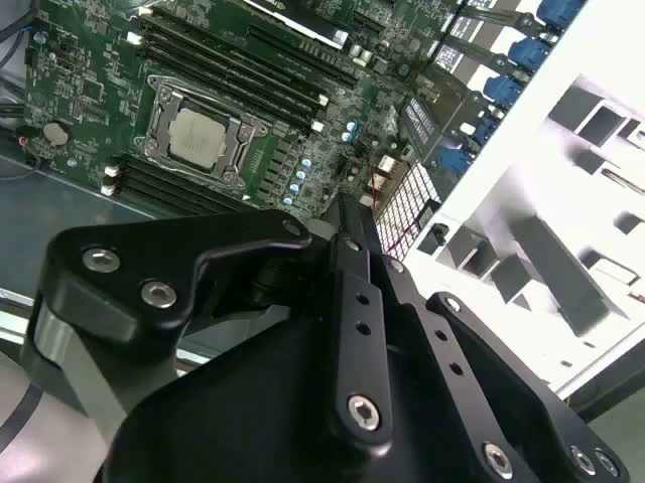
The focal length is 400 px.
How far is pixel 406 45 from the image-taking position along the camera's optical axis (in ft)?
0.98

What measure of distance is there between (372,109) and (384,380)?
28.5 cm

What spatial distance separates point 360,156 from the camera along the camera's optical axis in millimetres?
344

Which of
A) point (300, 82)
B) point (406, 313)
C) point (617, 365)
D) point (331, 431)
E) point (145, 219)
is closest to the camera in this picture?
point (331, 431)

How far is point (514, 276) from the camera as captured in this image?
15.60 inches

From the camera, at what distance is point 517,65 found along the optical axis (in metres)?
0.20

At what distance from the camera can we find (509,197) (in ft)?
1.23

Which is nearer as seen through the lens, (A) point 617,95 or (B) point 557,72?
(B) point 557,72

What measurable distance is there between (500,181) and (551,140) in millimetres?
54

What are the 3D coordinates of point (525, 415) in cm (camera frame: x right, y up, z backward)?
(4.8, -4.2, -9.3)

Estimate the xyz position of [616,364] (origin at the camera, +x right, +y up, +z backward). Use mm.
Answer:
(1238, -530, -1654)

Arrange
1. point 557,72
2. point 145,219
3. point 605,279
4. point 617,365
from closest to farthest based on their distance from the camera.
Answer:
point 557,72 → point 145,219 → point 605,279 → point 617,365

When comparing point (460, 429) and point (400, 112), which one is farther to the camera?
point (400, 112)

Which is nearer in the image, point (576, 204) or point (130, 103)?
point (130, 103)

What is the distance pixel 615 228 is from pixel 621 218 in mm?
11

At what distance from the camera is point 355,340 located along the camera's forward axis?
0.08 metres

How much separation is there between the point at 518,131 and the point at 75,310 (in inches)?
7.17

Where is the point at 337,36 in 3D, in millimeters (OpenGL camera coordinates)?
(10, 121, -238)

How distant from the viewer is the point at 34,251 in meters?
0.28

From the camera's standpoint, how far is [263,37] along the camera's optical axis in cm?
29.8

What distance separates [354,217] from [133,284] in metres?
0.09

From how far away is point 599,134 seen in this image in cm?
31.0

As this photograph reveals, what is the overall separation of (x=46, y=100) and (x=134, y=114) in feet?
0.24
